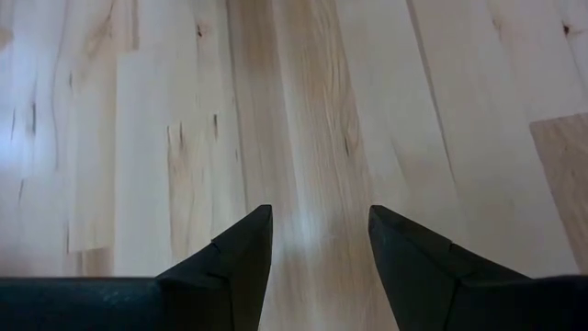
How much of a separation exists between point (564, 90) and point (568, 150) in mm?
33

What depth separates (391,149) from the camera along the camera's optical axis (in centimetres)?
17.3

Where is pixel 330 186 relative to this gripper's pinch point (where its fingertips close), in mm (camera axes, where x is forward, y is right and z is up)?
(67, 10, 9)

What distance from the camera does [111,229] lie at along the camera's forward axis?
0.204 m

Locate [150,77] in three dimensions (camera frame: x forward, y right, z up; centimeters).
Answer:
(22.4, -11.1, 6.9)

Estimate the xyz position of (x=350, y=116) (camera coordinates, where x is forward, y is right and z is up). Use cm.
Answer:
(18.3, 3.3, 3.2)

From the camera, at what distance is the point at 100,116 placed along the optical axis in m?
0.227

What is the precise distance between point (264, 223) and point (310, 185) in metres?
0.094

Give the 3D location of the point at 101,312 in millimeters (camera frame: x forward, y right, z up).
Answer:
(36, -24, -17)

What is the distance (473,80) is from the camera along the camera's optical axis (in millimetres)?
171

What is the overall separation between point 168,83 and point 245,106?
6.7cm

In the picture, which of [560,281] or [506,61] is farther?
[506,61]

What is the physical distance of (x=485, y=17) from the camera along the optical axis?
0.177 meters

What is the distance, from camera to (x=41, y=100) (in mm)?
245

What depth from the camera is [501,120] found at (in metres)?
0.163

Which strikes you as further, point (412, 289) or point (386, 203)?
point (386, 203)

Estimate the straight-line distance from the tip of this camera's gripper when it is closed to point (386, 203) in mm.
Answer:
71

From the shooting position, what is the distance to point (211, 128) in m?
0.203

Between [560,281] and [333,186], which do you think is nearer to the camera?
[560,281]

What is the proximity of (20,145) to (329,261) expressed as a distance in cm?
26.3

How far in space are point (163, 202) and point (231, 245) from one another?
14.6cm

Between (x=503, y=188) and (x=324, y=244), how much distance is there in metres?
0.099

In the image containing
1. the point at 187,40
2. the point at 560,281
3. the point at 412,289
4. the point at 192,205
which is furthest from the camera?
the point at 187,40

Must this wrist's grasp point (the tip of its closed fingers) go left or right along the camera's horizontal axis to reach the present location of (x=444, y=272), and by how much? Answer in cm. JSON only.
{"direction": "right", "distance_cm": 2.1}

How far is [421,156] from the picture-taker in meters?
0.168

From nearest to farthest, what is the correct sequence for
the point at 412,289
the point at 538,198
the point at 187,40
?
1. the point at 412,289
2. the point at 538,198
3. the point at 187,40

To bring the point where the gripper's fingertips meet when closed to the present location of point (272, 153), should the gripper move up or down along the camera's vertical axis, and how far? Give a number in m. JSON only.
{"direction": "up", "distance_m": 0.029}
